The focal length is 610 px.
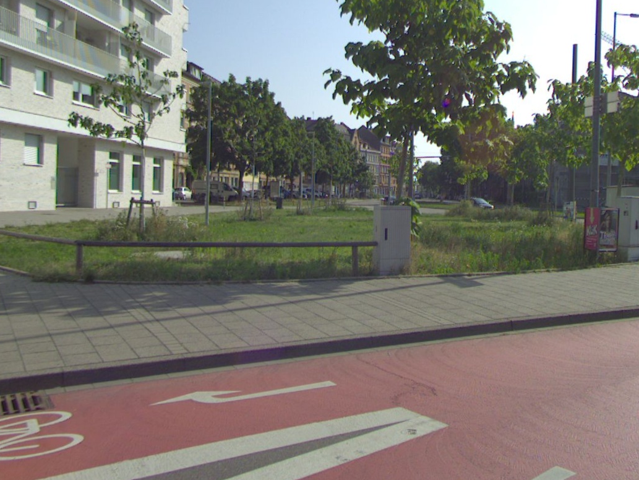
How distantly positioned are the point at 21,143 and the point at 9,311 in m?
23.8

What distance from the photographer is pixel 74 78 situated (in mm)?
30990

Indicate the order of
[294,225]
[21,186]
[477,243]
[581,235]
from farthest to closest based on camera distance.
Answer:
[21,186] → [294,225] → [581,235] → [477,243]

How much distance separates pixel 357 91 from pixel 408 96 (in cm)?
166

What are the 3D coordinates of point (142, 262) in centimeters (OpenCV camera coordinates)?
(-302, 35, 1062)

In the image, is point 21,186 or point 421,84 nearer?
point 421,84

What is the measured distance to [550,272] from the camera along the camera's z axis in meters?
11.1

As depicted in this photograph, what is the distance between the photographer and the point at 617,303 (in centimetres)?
851

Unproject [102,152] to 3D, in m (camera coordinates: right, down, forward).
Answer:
(-12.18, -4.77, 34.52)

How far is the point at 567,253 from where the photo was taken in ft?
40.1

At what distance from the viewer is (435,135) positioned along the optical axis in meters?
12.3

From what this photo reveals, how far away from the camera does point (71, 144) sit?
33971 millimetres

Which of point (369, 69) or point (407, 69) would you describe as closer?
point (407, 69)

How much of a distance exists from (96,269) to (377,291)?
4247mm

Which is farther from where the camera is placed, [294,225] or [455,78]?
[294,225]

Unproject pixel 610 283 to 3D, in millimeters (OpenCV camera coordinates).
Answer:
(4768, 683, 10005)

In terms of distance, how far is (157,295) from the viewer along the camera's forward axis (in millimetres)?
7833

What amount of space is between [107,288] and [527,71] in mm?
8517

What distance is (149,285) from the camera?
861cm

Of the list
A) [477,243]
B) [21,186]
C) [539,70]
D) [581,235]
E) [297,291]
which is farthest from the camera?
[21,186]

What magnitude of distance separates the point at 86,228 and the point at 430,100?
12247 millimetres

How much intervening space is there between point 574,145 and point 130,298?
83.0 ft

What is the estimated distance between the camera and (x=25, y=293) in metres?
7.76
